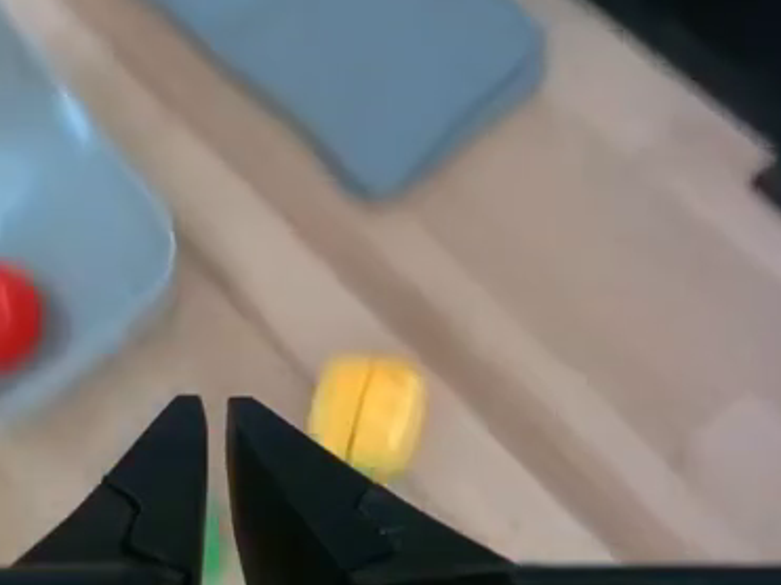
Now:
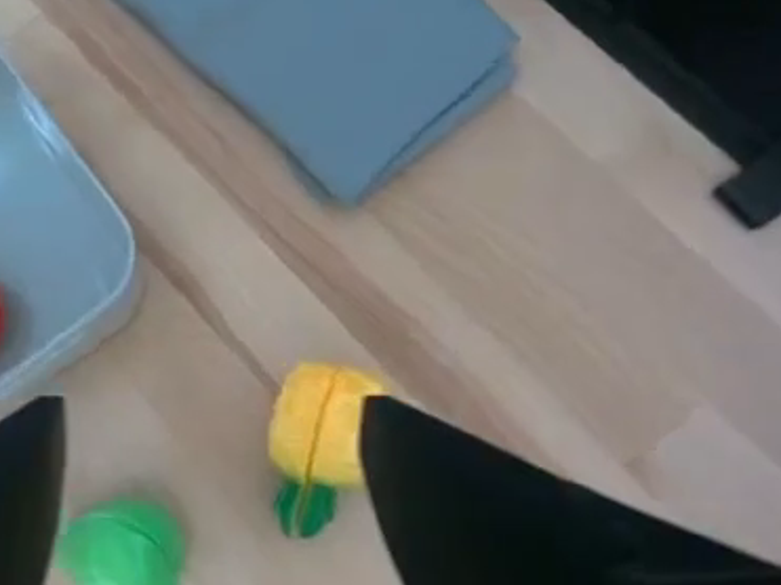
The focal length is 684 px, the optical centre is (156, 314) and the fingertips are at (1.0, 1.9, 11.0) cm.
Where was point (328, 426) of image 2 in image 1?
[366, 416]
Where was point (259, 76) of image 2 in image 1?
[291, 77]
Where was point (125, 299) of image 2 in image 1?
[165, 296]
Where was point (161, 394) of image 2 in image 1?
[198, 387]
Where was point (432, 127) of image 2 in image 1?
[463, 124]
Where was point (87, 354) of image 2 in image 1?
[128, 348]
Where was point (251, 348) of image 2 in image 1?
[285, 340]
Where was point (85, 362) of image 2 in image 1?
[125, 356]
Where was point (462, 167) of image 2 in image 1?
[492, 163]
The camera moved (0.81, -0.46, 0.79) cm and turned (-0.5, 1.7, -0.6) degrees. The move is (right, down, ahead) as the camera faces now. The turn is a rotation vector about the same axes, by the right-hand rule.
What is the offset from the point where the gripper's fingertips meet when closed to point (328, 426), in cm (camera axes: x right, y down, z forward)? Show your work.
Same point in image 1: (366, 416)
Lens distortion: small
Corrected for the turn = (366, 416) rotated by (0.5, -1.7, 0.6) degrees = (343, 411)
Shift in x = 343 - 328 = 15 px
Pixels from centre = 343 - 156 = 187 px
Depth = (focal length * move right - pixels from centre * move ahead) / shift = (684 * 0.81 - 187 * 0.79) / 15 = (554.04 - 147.73) / 15 = 406.31 / 15 = 27.1 cm
Right of the camera = (x - centre x) * depth / focal length = (328 - 156) * 27.1 / 684 = 6.8 cm
Down from the camera = (y - centre y) * depth / focal length = (426 - 314) * 27.1 / 684 = 4.4 cm
From the fingertips = (right, down, depth) - fingertips = (6.8, 4.4, 27.1) - (1.0, 1.9, 11.0) = (5.8, 2.5, 16.1) cm
Between the fingers? no
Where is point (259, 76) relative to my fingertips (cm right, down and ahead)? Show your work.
Same point in image 1: (291, 77)
Lens distortion: small
Corrected for the turn = (291, 77) rotated by (0.5, -1.7, 0.6) degrees = (273, 73)
Shift in x = 273 - 259 = 14 px
Pixels from centre = 273 - 156 = 117 px
Depth = (focal length * move right - pixels from centre * move ahead) / shift = (684 * 0.81 - 117 * 0.79) / 14 = (554.04 - 92.43) / 14 = 461.61 / 14 = 33.0 cm
Right of the camera = (x - centre x) * depth / focal length = (259 - 156) * 33.0 / 684 = 5.0 cm
Down from the camera = (y - centre y) * depth / focal length = (76 - 314) * 33.0 / 684 = -11.5 cm
From the fingertips = (right, down, depth) - fingertips = (5.0, -11.5, 33.0) - (1.0, 1.9, 11.0) = (4.0, -13.4, 22.0) cm
Between the fingers? no
